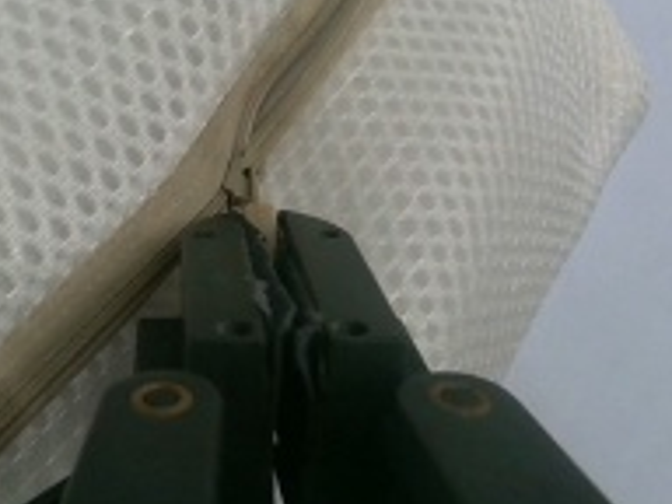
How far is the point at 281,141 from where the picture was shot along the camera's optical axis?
0.349 feet

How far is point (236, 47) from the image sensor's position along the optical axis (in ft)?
0.377

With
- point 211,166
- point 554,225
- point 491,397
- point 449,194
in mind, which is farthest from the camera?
point 554,225

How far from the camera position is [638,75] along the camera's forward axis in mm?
186

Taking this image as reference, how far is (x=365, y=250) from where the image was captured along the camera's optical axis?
112 mm

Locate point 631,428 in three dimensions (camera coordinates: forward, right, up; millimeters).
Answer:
(178, 62, -38)

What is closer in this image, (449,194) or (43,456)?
(43,456)

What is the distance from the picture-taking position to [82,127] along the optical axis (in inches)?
4.01

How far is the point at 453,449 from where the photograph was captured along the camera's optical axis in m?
0.065

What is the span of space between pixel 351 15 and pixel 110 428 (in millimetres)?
93

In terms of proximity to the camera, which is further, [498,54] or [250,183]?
[498,54]

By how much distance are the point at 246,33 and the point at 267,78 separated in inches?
0.61

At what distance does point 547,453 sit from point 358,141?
69 mm

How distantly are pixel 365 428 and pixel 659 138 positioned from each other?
152 millimetres

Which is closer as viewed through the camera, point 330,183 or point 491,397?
point 491,397

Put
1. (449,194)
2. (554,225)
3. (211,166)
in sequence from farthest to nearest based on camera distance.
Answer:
(554,225) → (449,194) → (211,166)

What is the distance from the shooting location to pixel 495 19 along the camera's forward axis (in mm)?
154

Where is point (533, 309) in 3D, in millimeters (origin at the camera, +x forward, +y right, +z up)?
(161, 38, -11)

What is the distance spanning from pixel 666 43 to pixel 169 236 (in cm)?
16.3

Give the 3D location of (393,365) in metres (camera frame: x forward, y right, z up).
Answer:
(0.076, 0.005, -0.011)

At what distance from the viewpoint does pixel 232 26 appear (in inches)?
4.71

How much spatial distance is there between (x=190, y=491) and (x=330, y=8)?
0.315 ft

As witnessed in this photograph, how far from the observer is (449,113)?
14.3 centimetres
